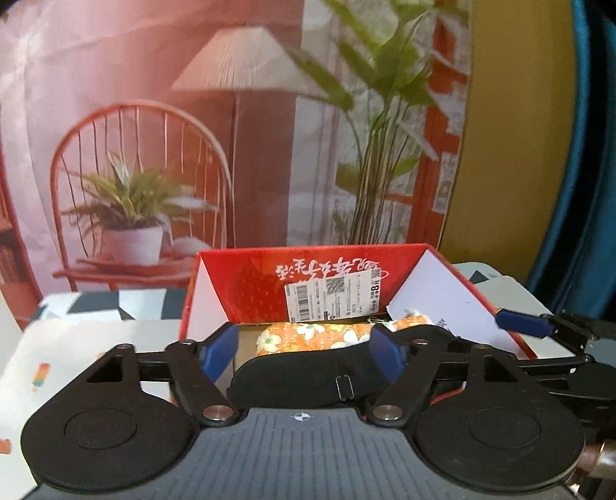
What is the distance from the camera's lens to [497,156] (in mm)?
546

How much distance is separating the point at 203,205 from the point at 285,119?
0.230 m

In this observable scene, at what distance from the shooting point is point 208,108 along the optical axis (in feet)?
1.455

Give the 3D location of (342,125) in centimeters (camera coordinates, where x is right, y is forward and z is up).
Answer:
(7.7, 51.4, 26.2)

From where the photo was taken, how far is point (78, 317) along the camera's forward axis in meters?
0.372

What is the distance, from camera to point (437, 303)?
336mm

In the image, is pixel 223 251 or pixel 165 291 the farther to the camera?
pixel 165 291

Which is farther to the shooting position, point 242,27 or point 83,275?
point 83,275

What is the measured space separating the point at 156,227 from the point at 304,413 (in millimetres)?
569

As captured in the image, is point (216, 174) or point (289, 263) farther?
point (216, 174)

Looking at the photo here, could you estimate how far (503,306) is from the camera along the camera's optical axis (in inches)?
18.60

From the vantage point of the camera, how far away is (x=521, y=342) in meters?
0.216

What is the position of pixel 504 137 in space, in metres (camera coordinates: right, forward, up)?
(0.479, 0.516, 0.294)

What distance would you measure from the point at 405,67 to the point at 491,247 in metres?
0.499

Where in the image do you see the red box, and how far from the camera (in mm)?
[216, 269], 337 mm

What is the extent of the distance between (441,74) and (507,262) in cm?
51.1

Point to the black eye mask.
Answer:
(308, 379)

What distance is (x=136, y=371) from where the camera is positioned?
7.3 cm

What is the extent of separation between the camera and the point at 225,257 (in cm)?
33.1
